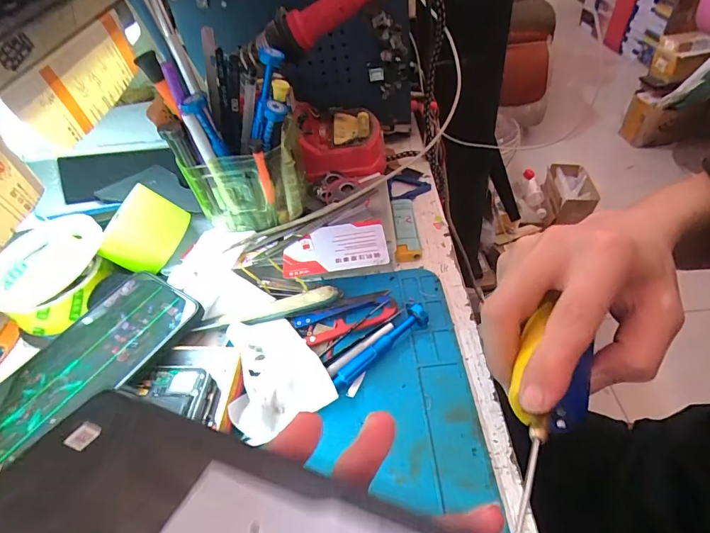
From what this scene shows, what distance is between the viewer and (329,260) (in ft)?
1.08

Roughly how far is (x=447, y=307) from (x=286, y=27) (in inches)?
10.04

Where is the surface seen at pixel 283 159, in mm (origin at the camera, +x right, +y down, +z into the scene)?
(-57, -84, 323)

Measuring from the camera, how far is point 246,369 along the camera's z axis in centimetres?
27.5

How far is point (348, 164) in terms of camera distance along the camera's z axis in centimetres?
39.9

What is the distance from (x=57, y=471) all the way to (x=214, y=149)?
0.23 meters

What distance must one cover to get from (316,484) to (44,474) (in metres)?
0.09

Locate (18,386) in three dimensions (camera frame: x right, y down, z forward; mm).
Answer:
(-222, 79, 269)

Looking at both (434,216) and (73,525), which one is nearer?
(73,525)

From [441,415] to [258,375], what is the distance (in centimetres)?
12.2

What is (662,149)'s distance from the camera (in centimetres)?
205.3

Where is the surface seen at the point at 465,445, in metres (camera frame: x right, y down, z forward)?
(0.067, 0.107, 0.245)

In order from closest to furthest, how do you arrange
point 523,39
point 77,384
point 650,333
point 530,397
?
point 530,397 → point 650,333 → point 77,384 → point 523,39

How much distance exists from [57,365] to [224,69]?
0.23 m

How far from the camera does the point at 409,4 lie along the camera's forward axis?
0.39 metres

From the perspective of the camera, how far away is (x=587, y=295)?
0.647 feet

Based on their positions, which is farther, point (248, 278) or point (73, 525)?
point (248, 278)

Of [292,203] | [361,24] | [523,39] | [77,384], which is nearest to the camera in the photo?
[77,384]

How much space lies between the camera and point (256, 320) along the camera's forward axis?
315 mm

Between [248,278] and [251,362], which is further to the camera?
[248,278]

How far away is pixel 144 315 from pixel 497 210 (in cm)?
123.8

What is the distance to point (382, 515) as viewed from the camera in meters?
0.12

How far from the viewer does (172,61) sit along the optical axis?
271mm
